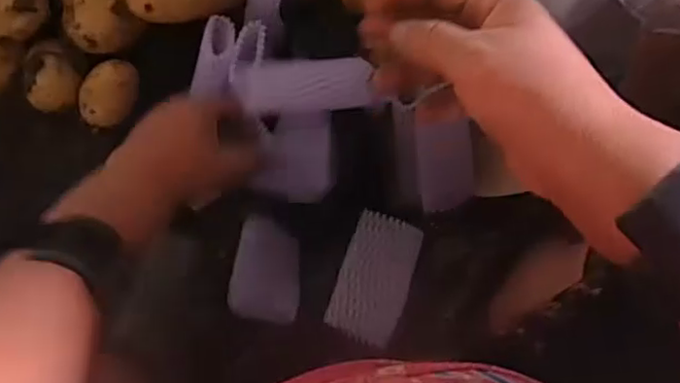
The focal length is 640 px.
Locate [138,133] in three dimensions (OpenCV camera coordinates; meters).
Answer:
(-0.146, -0.042, 0.457)

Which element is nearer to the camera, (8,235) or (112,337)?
(112,337)

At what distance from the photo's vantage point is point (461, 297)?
1.888 feet

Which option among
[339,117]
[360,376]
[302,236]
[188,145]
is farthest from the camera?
[302,236]

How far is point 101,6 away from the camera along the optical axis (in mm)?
568

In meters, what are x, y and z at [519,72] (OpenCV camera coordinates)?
(0.074, -0.050, 0.262)

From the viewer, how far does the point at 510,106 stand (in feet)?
0.875

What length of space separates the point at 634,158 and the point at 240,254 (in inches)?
15.51

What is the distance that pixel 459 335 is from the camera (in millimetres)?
578

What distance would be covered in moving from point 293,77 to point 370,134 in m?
0.087

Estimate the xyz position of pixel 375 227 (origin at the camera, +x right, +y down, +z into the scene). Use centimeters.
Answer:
(3.0, 3.1, 55.7)

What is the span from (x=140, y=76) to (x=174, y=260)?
0.894ft

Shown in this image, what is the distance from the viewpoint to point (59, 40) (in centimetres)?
58.9

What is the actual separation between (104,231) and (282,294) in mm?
217

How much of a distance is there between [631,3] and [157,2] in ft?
1.274

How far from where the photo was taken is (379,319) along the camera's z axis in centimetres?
54.9

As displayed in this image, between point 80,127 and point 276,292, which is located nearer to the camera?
point 276,292

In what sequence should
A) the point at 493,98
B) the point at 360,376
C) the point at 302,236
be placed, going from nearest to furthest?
the point at 493,98, the point at 360,376, the point at 302,236

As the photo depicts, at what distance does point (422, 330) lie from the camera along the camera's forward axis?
0.579 m

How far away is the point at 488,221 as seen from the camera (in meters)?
0.561

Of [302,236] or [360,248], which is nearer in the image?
[360,248]

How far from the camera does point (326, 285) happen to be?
0.555 meters

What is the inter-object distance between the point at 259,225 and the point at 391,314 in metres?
0.152
